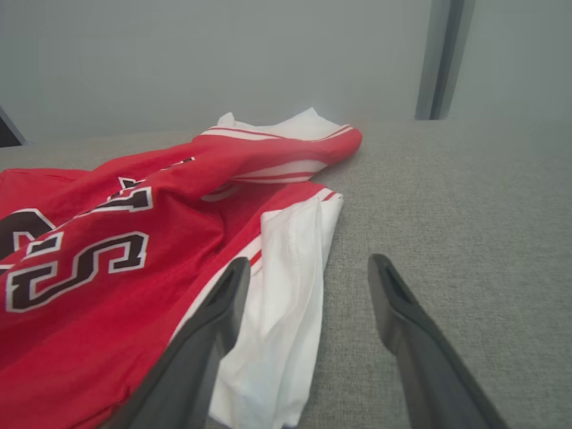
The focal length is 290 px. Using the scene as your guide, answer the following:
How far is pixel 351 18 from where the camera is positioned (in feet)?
1.672

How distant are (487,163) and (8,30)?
832 millimetres

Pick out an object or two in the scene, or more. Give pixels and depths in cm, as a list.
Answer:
- garment [103,250]: 15.4 cm

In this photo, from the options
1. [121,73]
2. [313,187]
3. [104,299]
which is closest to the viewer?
[104,299]

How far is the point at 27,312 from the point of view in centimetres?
14.3

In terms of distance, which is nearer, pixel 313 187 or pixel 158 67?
pixel 313 187

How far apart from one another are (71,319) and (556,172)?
35.2cm

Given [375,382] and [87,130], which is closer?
[375,382]

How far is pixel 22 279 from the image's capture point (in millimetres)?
141

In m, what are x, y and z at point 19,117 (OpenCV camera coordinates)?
(-0.617, -0.224, 0.717)

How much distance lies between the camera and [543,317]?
0.138 metres

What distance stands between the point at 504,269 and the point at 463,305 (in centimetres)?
4.0

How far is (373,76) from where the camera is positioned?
562mm

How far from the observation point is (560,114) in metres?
0.547

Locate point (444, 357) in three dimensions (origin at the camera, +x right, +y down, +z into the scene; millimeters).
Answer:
(37, 34, 64)

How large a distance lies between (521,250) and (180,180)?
20.9 cm

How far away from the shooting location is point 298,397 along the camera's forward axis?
11.6cm

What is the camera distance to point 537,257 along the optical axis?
165 mm
